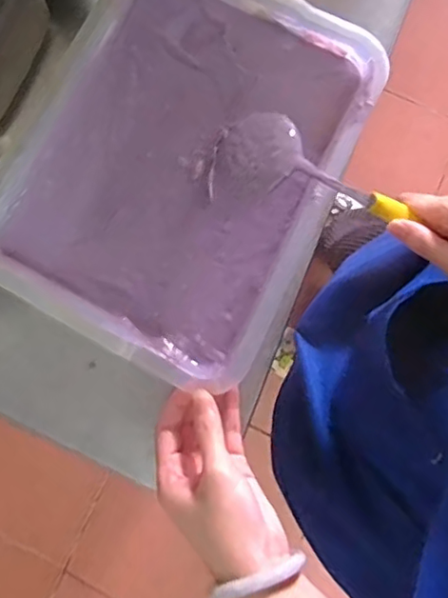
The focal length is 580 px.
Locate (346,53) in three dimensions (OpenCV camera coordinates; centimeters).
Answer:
(10.5, -20.7, 45.6)

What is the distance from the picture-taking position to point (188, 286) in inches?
18.24

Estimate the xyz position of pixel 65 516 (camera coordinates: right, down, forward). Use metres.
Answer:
(-0.340, 0.434, 1.366)

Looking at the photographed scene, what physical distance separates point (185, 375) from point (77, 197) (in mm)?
160

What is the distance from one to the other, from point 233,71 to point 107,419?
302mm

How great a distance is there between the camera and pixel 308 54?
1.508 ft

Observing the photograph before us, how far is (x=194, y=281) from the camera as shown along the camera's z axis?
0.46 metres

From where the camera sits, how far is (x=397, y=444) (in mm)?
452

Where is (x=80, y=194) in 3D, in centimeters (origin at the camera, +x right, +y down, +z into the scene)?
(-11.6, -8.5, 45.4)

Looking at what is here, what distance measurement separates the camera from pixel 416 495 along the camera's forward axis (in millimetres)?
424

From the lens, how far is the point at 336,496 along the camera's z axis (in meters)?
0.51

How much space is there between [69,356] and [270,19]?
327mm

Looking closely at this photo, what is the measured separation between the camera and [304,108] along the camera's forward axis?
0.46 metres

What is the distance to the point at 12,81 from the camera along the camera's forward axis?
0.46m

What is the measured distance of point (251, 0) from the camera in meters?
0.44
